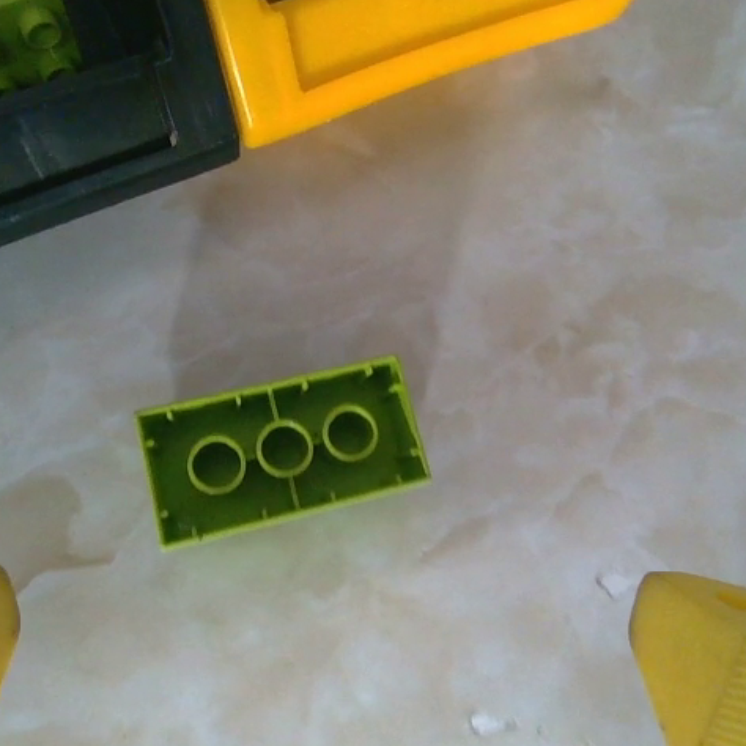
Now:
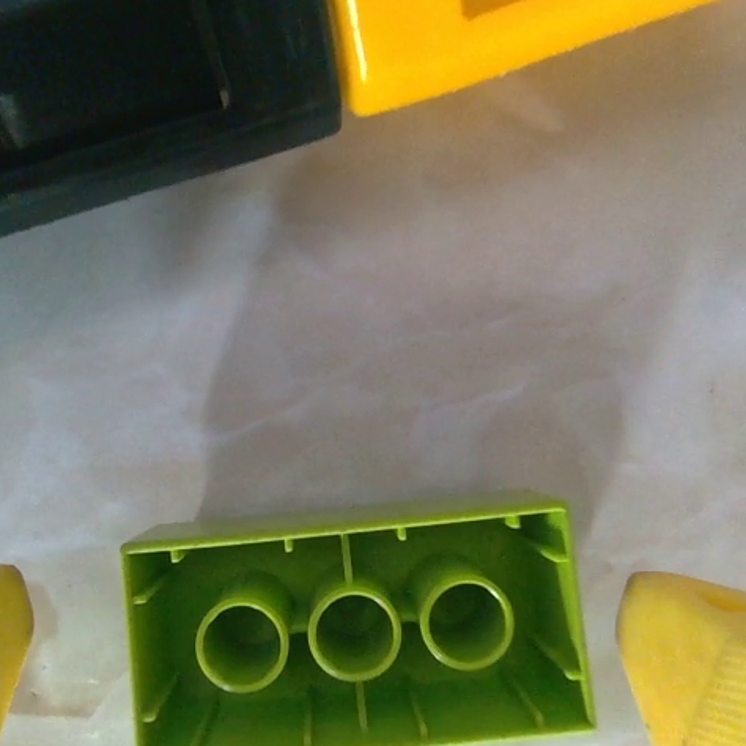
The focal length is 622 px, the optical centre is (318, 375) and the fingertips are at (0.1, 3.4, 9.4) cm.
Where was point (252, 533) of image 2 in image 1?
[216, 396]
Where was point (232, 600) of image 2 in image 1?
[208, 438]
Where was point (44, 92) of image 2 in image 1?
[61, 143]
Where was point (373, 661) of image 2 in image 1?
[297, 460]
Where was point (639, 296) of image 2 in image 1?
[436, 249]
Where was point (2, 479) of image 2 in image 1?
[30, 409]
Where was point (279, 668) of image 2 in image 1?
[242, 474]
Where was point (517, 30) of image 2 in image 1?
[332, 96]
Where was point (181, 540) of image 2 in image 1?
[172, 405]
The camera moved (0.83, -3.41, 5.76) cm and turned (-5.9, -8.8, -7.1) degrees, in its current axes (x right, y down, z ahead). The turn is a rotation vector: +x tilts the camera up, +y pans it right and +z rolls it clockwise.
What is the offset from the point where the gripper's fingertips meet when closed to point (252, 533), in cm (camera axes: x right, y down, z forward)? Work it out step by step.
Match in image 1: (216, 396)
Lens distortion: small
Corrected for the turn = (216, 396) rotated by (5.9, 8.8, 7.1) degrees = (314, 325)
Shift in y = 325 - 533 = -208 px
Pixels from centre = 325 - 375 = -50 px
Depth = (focal length · move down - pixels from centre · move ahead) / shift = (622 · (-3.41) - (-50) · 5.76) / (-208) = (-2121.02 - (-288)) / (-208) = -1833.02 / (-208) = 8.8 cm
Right of the camera = (x - centre x) · depth / focal length = (252 - 318) · 8.8 / 622 = -0.9 cm
Down from the camera = (y - centre y) · depth / focal length = (533 - 375) · 8.8 / 622 = 2.2 cm
From the fingertips = (right, down, depth) - fingertips = (-0.9, 2.2, 8.8) - (0.1, 3.4, 9.4) = (-1.0, -1.2, -0.6) cm
Between the fingers? maybe
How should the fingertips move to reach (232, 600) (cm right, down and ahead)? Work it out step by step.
Match in image 1: (208, 438)
Lens distortion: small
Corrected for the turn = (208, 438) rotated by (5.9, 8.8, 7.1) degrees = (302, 365)
Shift in y = 365 - 600 = -235 px
Pixels from centre = 365 - 375 = -10 px
Depth = (focal length · move down - pixels from centre · move ahead) / shift = (622 · (-3.41) - (-10) · 5.76) / (-235) = (-2121.02 - (-57.6)) / (-235) = -2063.42 / (-235) = 8.8 cm
Right of the camera = (x - centre x) · depth / focal length = (232 - 318) · 8.8 / 622 = -1.2 cm
Down from the camera = (y - centre y) · depth / focal length = (600 - 375) · 8.8 / 622 = 3.2 cm
From the fingertips = (right, down, depth) - fingertips = (-1.2, 3.2, 8.8) - (0.1, 3.4, 9.4) = (-1.3, -0.2, -0.6) cm
Between the fingers? yes
